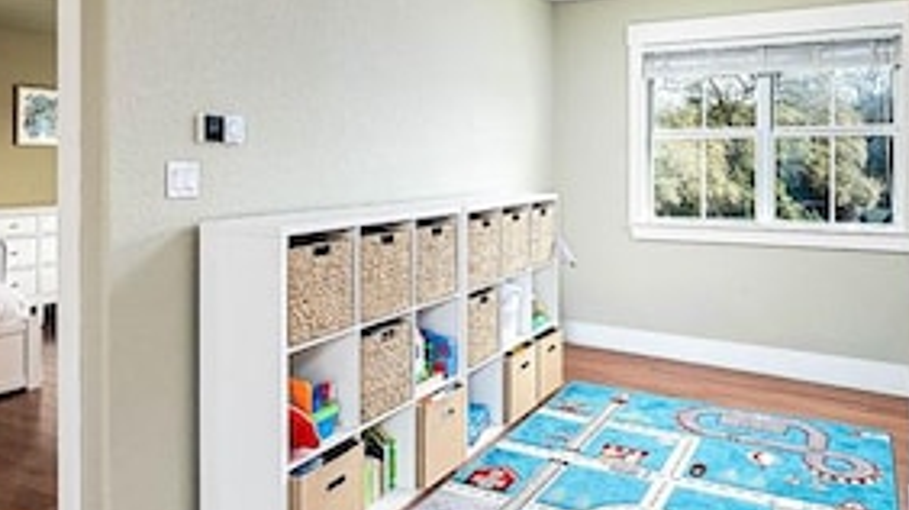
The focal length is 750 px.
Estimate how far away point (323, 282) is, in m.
2.49
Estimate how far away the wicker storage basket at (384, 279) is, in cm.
282.8
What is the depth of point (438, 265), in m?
3.18
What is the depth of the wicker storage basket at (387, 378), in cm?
279.9
